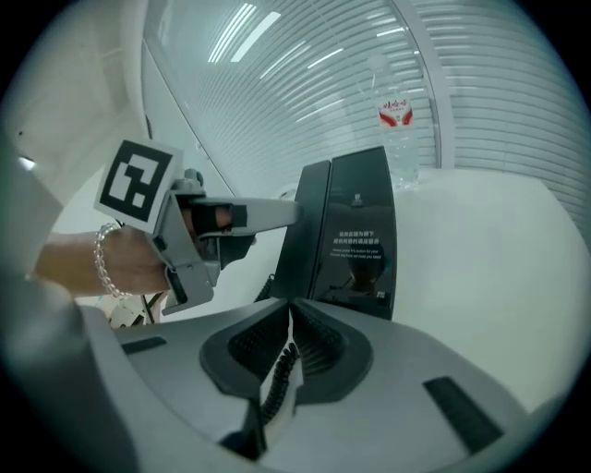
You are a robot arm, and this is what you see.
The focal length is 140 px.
From the viewpoint, pixel (321, 166) is farther than pixel (334, 242) by approximately 5.3 centimeters.
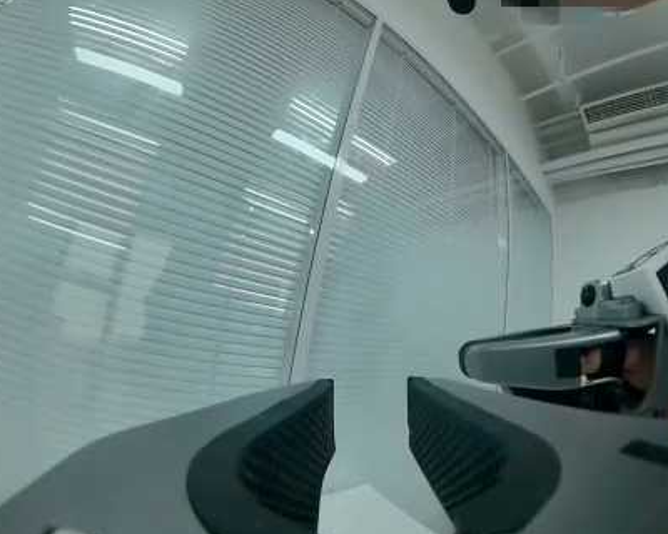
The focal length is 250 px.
From the viewpoint, pixel (386, 276) is farther than pixel (501, 369) by approximately 60.7 centimeters.
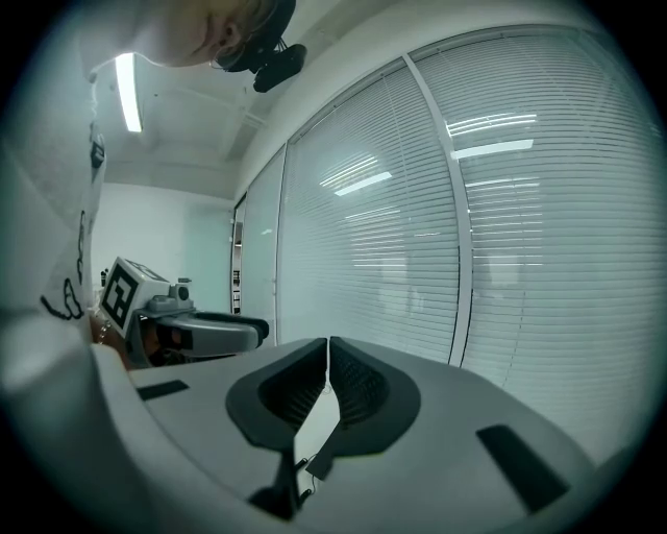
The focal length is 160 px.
From the viewpoint, pixel (221, 160) is farther than pixel (243, 260) by approximately 57.8 centimeters.
